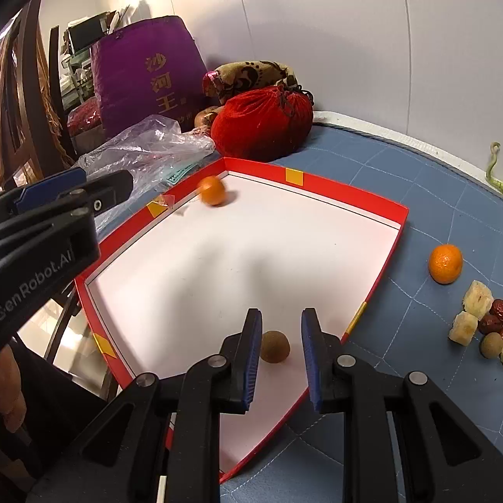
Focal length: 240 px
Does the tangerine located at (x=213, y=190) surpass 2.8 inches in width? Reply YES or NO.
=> NO.
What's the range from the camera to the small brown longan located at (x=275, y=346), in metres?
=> It's about 0.145 metres away.
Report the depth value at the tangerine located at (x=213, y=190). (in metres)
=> The tangerine located at (x=213, y=190) sits about 0.269 metres away.
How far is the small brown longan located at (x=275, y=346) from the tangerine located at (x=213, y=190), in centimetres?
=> Roughly 19.9 centimetres.
